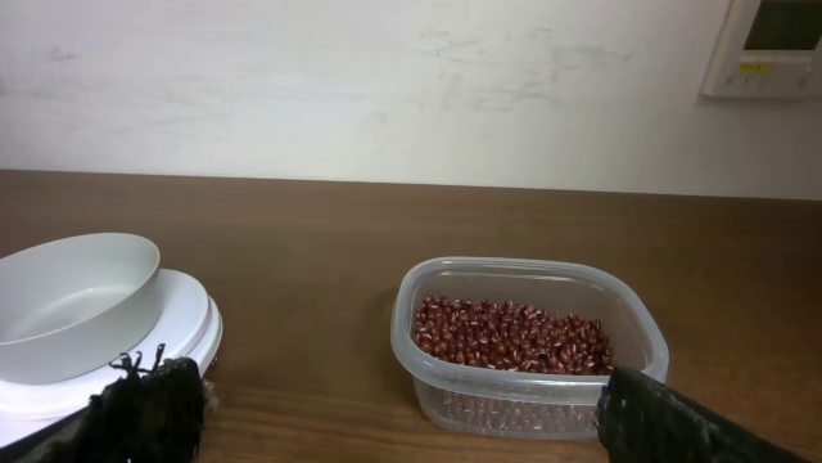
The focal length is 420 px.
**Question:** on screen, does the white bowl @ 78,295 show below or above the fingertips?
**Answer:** above

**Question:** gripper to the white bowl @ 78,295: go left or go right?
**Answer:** left

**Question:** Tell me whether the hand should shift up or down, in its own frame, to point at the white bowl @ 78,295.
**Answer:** down

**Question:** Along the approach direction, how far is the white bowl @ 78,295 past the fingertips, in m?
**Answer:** ~0.199m

